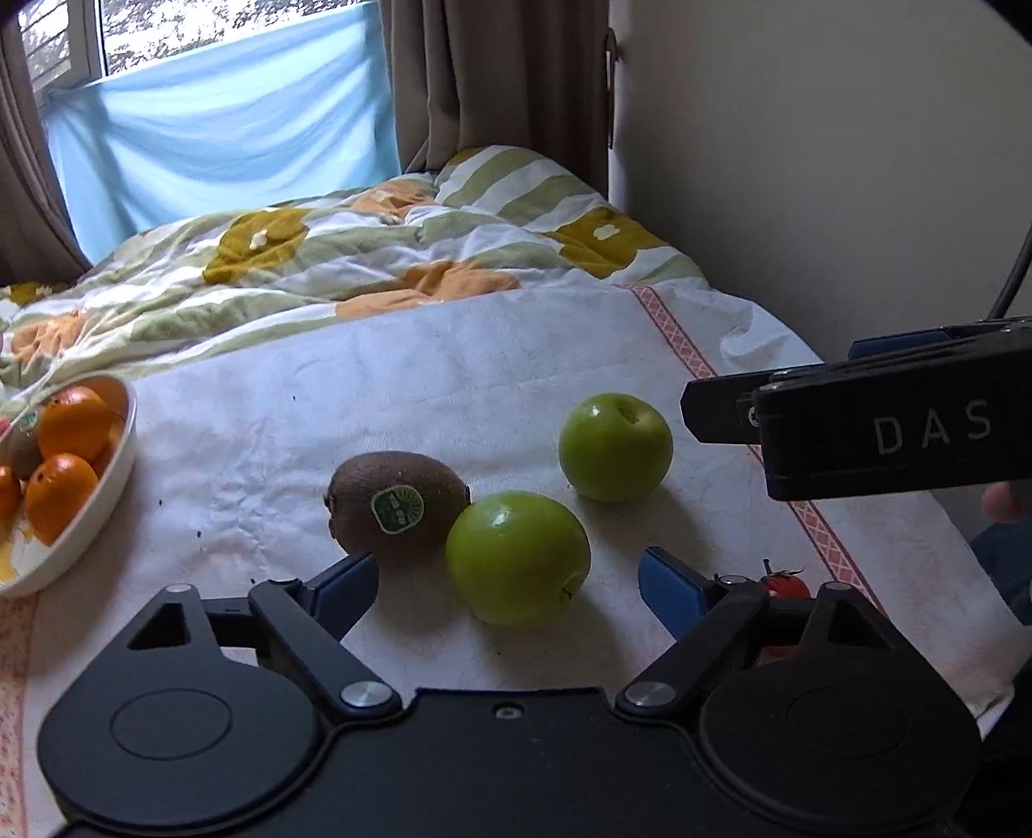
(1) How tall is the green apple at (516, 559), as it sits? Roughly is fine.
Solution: 0.05 m
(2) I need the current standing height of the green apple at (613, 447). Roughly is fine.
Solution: 0.05 m
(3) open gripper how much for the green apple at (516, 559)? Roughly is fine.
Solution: 0.05 m
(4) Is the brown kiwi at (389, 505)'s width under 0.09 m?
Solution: yes
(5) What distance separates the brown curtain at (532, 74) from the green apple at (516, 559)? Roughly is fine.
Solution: 1.37 m
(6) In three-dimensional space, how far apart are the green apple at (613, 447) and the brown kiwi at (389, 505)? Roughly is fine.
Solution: 0.10 m
